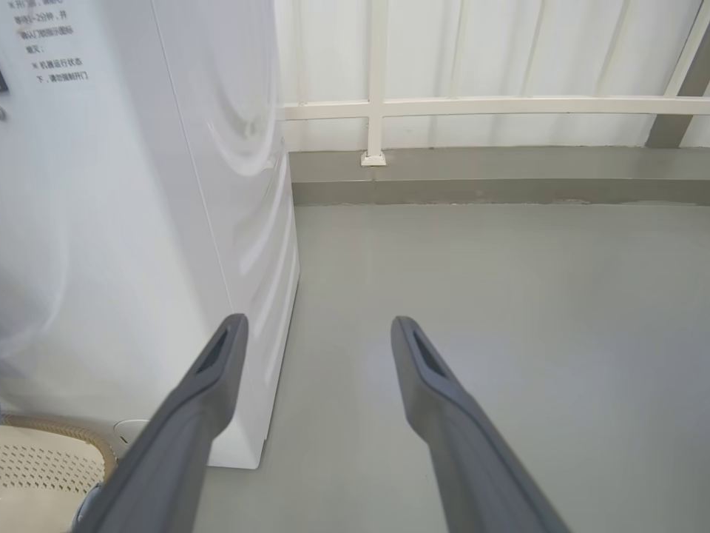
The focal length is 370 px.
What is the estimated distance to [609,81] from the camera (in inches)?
38.14

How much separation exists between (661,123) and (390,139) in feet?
2.539

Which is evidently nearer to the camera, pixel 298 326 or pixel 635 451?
pixel 635 451

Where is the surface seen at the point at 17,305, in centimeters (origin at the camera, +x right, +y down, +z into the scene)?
(-29.1, 3.4, 28.0)

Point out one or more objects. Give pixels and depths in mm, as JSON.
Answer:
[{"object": "white railing", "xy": [501, 106], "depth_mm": 967}]

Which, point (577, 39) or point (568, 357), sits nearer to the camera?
point (568, 357)

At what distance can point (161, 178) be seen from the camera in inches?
8.10

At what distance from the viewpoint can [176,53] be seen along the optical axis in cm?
21.6

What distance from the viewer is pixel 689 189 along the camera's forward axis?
3.273ft

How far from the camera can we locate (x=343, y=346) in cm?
61.5

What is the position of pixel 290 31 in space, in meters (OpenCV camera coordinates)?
(-0.160, -0.584, 0.890)

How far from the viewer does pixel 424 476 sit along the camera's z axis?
45.3cm

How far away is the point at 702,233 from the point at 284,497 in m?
1.047

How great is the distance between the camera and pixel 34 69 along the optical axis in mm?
161

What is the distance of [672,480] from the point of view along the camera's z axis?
0.455 meters

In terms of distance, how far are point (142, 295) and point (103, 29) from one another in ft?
0.558

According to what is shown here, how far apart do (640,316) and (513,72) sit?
670 mm
